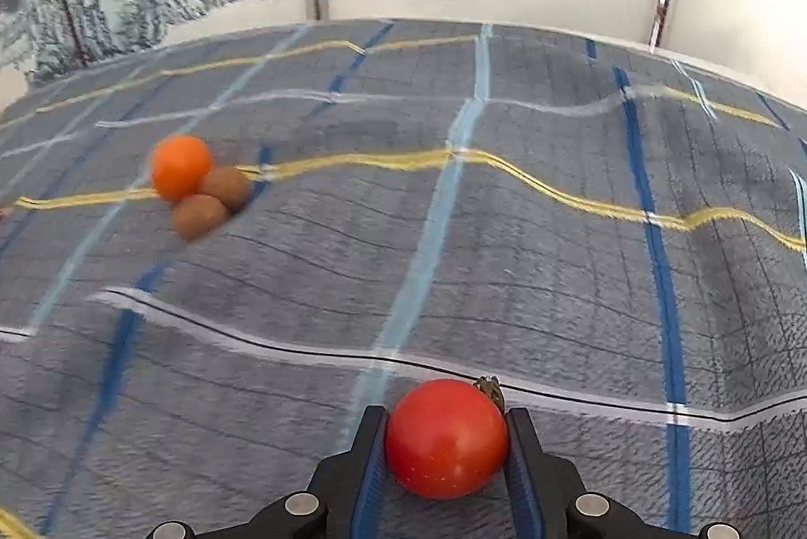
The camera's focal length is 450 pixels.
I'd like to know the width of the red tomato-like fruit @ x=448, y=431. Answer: Approx. 3.0 centimeters.
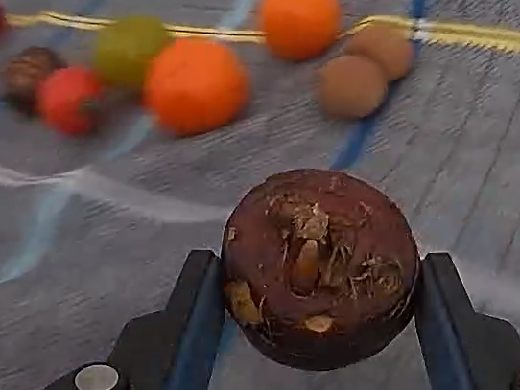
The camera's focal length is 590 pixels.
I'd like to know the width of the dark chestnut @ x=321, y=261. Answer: Approx. 3.7 centimeters.
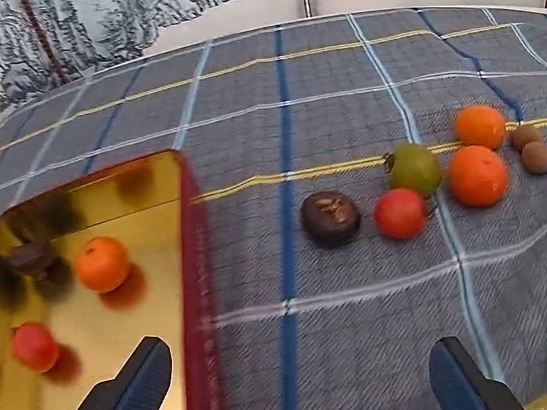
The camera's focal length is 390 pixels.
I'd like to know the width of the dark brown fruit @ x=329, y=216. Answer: Approx. 3.6 centimeters.
